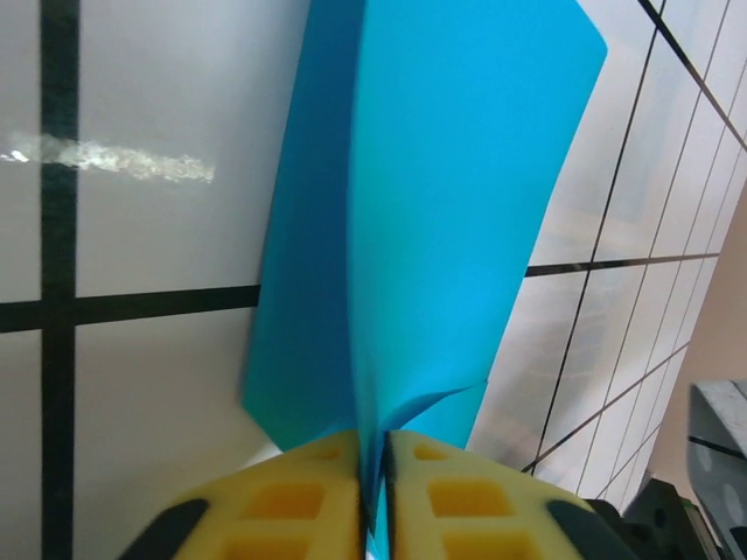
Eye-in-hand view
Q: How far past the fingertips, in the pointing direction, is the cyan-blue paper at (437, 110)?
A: 3.7 centimeters
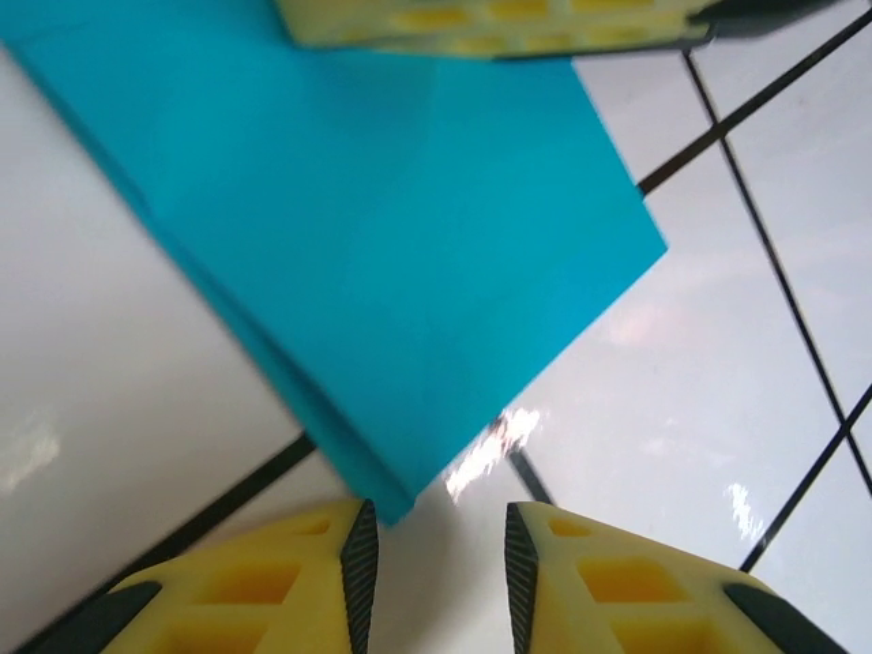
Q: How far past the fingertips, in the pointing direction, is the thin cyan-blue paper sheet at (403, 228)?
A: 3.0 centimeters
